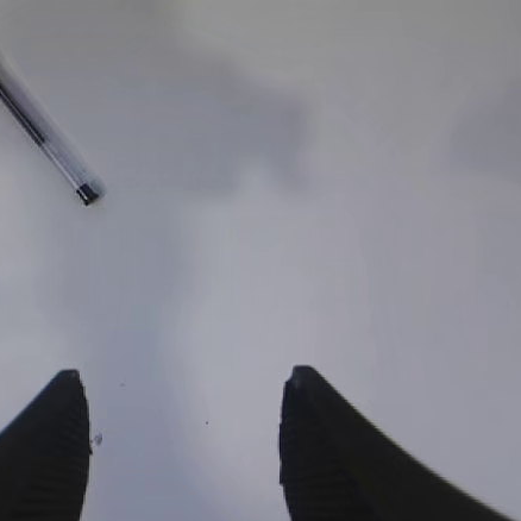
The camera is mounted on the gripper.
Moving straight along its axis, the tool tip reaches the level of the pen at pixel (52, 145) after 19 cm.
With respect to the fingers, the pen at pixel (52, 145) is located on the left.
